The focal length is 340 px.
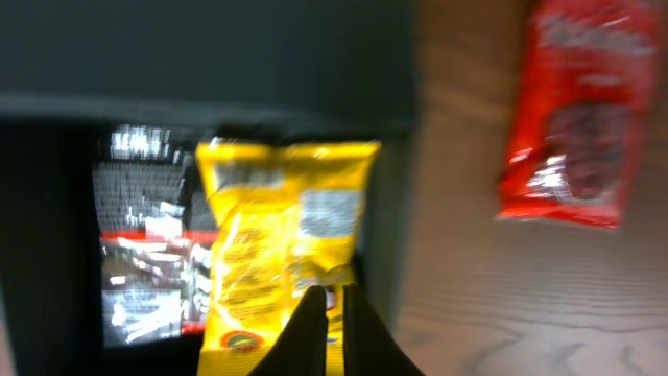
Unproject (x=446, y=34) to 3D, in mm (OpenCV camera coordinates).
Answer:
(81, -106, 237)

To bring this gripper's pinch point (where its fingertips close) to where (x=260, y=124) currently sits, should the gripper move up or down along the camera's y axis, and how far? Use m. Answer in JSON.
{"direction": "up", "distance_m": 0.063}

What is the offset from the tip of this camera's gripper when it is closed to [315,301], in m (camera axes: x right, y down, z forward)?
(-0.003, -0.007, -0.014)

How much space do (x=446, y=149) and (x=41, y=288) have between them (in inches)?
10.72

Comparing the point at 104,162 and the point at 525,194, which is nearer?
the point at 104,162

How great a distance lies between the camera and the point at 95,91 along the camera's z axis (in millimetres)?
138

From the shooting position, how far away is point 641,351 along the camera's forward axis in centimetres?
34.0

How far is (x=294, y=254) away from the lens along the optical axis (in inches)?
8.28

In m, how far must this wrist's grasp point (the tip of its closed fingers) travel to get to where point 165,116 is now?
0.11

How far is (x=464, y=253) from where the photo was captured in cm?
28.1

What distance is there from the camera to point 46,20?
0.14 metres

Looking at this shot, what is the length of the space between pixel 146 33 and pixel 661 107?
377mm

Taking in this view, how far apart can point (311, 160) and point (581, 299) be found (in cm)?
29.4

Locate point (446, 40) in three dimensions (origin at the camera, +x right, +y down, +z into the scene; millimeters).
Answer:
(81, -103, 237)

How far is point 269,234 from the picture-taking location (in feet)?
0.67

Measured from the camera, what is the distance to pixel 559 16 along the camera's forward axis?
23.7 centimetres

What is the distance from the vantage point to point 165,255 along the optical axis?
0.743 feet

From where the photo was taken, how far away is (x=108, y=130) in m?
0.21

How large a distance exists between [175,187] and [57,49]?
0.329 feet

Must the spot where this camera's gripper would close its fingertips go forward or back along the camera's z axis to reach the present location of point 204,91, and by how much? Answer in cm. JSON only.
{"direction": "forward", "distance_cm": 5.2}

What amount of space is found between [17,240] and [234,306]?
117 millimetres

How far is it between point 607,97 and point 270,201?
0.839ft

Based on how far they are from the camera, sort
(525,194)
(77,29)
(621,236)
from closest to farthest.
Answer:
1. (77,29)
2. (525,194)
3. (621,236)

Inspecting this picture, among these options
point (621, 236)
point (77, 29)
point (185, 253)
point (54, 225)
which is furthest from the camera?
point (621, 236)

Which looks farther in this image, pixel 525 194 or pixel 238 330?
pixel 525 194

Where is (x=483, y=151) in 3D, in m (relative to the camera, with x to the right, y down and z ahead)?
(0.119, -0.027, 0.262)

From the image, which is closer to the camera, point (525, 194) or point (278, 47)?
point (278, 47)
